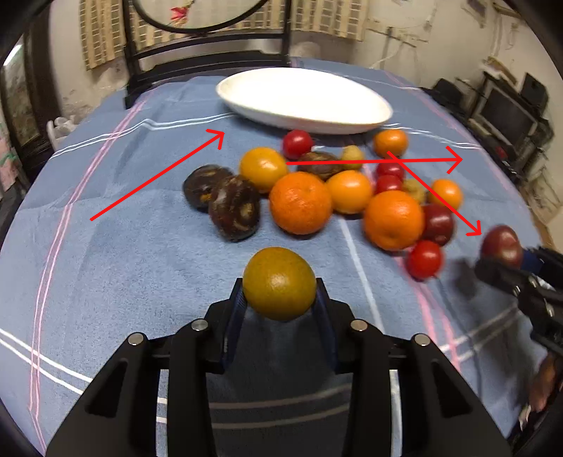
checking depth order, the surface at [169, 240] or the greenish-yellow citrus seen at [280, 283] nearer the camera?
greenish-yellow citrus seen at [280, 283]
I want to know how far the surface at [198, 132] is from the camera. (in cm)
23.0
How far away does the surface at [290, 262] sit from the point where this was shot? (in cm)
10.4
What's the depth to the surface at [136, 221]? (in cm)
15.3
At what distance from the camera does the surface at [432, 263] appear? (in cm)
12.3
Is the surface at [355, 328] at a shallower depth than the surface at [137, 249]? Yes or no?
Yes.
